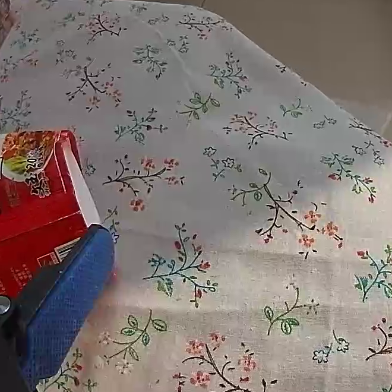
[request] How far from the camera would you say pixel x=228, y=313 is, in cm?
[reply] 21.4 centimetres
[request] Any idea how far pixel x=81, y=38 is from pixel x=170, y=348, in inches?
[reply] 12.4 inches
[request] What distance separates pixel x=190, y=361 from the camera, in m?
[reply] 0.203 metres
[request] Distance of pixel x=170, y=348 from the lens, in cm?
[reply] 20.8 centimetres
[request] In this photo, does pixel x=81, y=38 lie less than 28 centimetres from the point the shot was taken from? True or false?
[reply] false
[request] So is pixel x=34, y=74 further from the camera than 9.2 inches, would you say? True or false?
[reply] true
